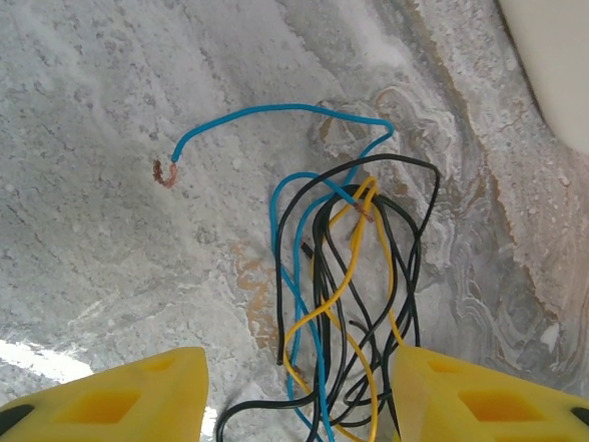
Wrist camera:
Query: I need to know: is point <440, 268> over 36 centimeters from the camera?
Result: No.
Query: Estimate how far point <511, 81> lies from point <381, 194> in the physical scene.
Result: 8.9 centimeters.
Query: Find the real distance, not the image one, between point <214, 256> and point <440, 268>.
Result: 11.2 centimeters.
Query: How much distance separates the camera from point <118, 181>?
Result: 11.5 centimeters.
Query: Find the distance between point <73, 354> and point <141, 134>.
Result: 7.0 centimeters.
Query: Estimate how far from the lens point <381, 194> is.
Result: 16.0 centimeters.
